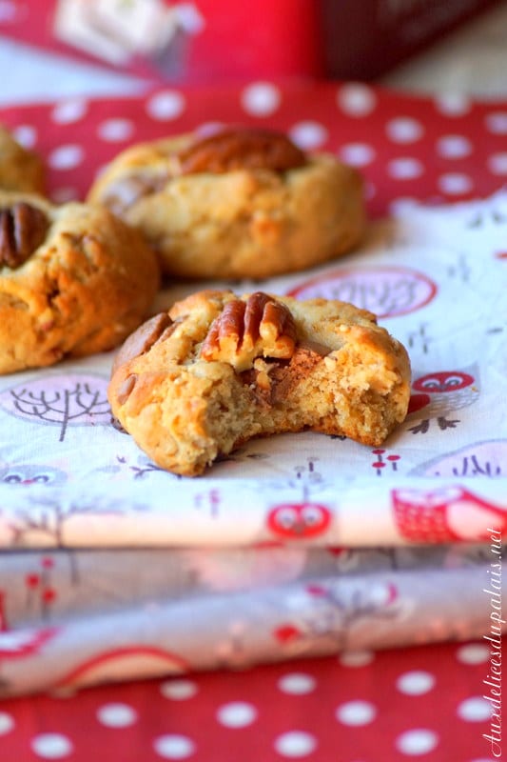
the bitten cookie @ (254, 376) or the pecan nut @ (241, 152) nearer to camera the bitten cookie
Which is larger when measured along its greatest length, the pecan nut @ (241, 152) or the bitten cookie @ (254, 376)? the bitten cookie
